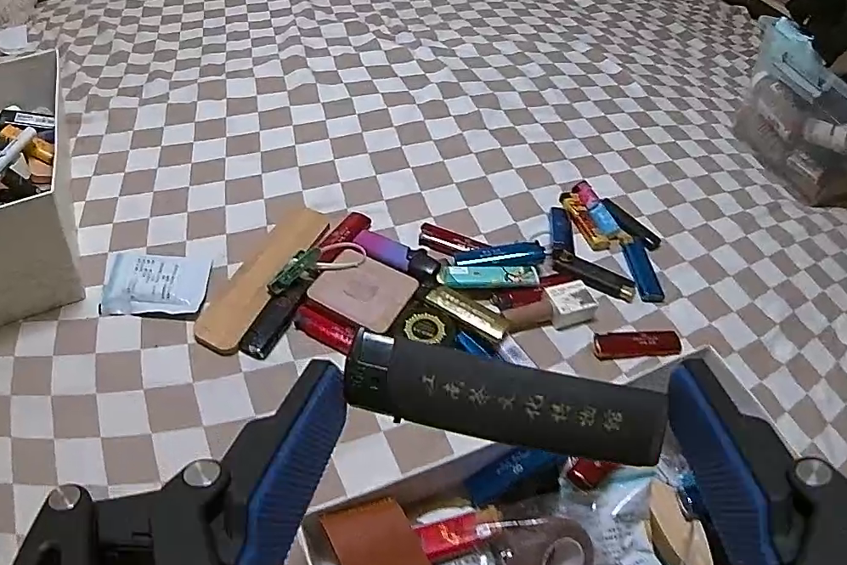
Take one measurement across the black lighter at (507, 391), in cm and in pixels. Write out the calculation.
Actual size ≈ 1.9 cm
Edges: (497, 442), (513, 363)
Size in pixels = sqrt((513 - 497)^2 + (442 - 363)^2) = 81 px
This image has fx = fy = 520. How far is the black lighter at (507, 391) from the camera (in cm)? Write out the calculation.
Depth = focal length * actual size / size in pixels = 520 * 1.9 / 81 = 12.2 cm
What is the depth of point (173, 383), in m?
0.313
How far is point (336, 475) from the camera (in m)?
0.299
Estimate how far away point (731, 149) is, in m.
0.756
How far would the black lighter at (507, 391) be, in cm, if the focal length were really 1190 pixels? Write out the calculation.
Depth = focal length * actual size / size in pixels = 1190 * 1.9 / 81 = 27.9 cm
